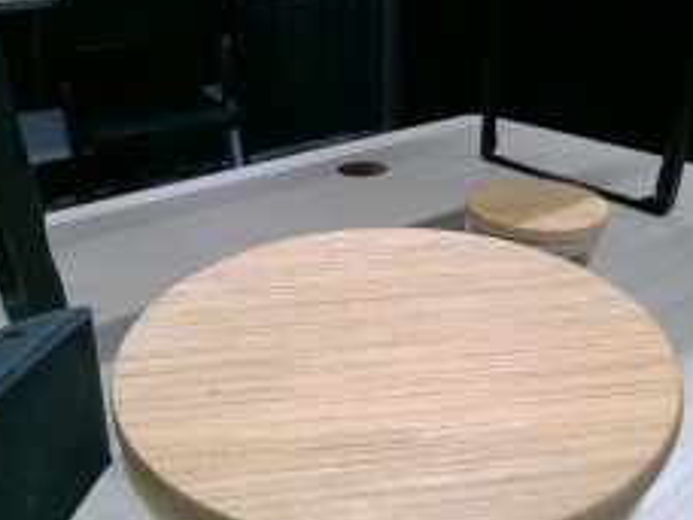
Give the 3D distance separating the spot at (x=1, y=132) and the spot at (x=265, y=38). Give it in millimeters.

around 2418 millimeters

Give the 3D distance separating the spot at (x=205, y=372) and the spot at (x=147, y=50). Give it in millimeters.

around 2087 millimeters

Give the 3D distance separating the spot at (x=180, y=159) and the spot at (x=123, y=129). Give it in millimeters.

around 755 millimeters

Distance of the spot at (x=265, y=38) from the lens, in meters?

around 2.506 meters

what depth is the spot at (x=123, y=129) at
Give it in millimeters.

around 1677 millimeters

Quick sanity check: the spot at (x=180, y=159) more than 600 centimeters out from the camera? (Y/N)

N

